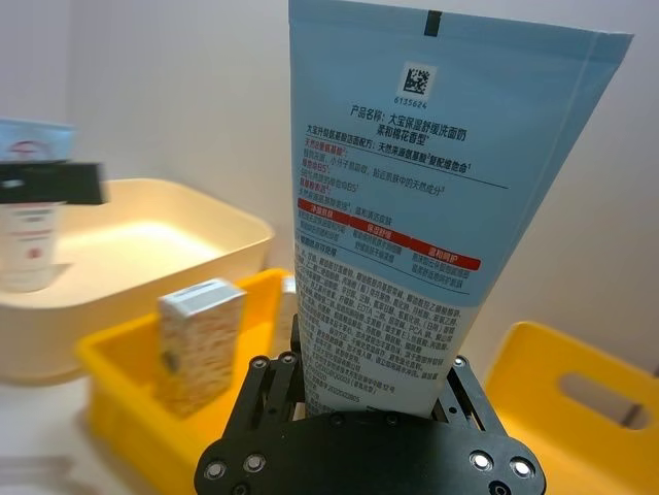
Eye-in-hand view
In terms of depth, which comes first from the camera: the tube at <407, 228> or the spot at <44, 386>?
The tube at <407, 228>.

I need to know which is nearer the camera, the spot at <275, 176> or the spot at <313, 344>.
The spot at <313, 344>.

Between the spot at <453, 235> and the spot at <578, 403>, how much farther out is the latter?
30.7 cm.

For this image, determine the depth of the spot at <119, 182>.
58.1 cm.

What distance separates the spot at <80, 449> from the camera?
28.8 cm.

